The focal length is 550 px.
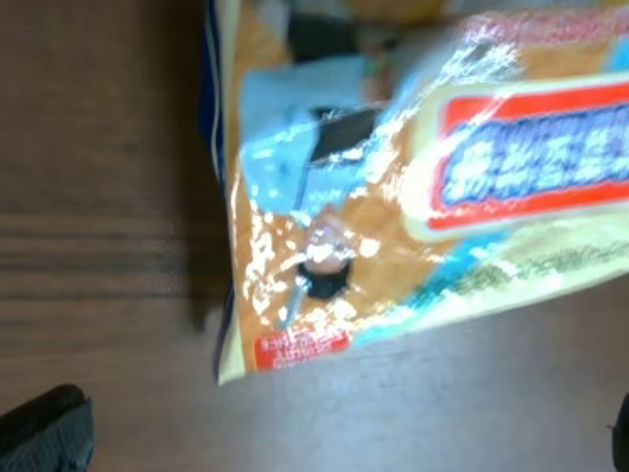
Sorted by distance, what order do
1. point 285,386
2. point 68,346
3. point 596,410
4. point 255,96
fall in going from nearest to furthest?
1. point 255,96
2. point 68,346
3. point 285,386
4. point 596,410

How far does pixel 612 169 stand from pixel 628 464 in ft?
0.373

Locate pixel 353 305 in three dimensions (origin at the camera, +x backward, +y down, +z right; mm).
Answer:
(-169, 21, 12)

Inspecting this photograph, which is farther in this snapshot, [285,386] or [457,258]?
[285,386]

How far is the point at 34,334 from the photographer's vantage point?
175mm

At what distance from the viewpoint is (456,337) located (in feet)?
0.742

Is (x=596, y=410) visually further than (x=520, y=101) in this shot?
Yes

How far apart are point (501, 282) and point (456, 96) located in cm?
7.4

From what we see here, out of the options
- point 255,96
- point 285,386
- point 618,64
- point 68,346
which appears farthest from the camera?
point 285,386

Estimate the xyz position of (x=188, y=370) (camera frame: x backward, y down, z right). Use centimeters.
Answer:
(-19.6, 4.7, -4.4)

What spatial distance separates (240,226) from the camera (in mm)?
145

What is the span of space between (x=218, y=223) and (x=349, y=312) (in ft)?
0.165

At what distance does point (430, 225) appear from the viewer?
6.40 inches

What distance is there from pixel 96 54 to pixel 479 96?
0.339ft

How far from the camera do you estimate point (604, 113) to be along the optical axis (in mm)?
160

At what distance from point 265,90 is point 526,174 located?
84 millimetres

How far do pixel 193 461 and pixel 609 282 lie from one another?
0.192 metres

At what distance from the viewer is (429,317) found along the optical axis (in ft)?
0.597

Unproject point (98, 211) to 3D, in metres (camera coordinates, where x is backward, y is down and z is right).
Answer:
(-0.165, -0.007, -0.063)

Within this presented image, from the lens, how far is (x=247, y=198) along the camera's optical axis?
141 mm

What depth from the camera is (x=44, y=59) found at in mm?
145

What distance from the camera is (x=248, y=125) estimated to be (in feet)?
0.439

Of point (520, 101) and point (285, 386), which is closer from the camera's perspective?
point (520, 101)
